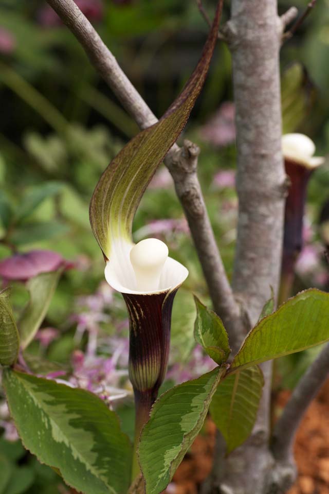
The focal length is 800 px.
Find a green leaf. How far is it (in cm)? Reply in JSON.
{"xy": [237, 405], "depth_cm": 45.2}
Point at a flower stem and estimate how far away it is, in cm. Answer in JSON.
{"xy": [141, 422], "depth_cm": 43.8}
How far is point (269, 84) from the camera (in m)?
0.493
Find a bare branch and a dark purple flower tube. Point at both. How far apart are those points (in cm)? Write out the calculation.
Bare branch: pixel (203, 236), depth ≈ 44.6 cm
Dark purple flower tube: pixel (294, 201), depth ≈ 56.7 cm
Offset across the image ≈ 7.6 cm
Depth offset = 56.7 - 44.6 = 12.1 cm
Total distance = sqrt(offset across the image^2 + depth offset^2) = sqrt(7.6^2 + 12.1^2) = 14.3 cm
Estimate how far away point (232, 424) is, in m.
0.461
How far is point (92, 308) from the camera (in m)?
0.651
